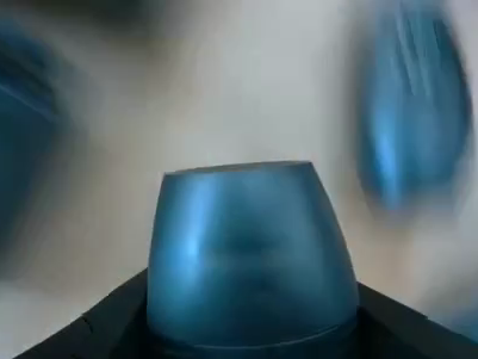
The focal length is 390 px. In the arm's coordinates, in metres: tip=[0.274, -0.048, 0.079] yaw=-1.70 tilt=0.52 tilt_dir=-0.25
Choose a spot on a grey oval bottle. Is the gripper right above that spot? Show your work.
Grey oval bottle: pixel (249, 268)
Where the gripper would land: (242, 285)
Gap right in the picture ≈ -0.005 m
Gap up in the picture ≈ 0.003 m
Picture right, in the arm's axes = (cos(yaw), sin(yaw)) = (cos(-1.70), sin(-1.70)) = (-0.129, -0.992)
Picture up, in the arm's axes = (-sin(yaw), cos(yaw)) = (0.992, -0.129)
Move = gap right · picture right + gap up · picture up = -0.005 · (-0.129, -0.992) + 0.003 · (0.992, -0.129) = (0.004, 0.005) m
Target = tip + move = (0.274, -0.048) + (0.004, 0.005) = (0.278, -0.043) m
Length of the move = √(0.004² + 0.005²) = 0.006 m
Lined up (within 0.02 m)? 0.006 < 0.02, so yes
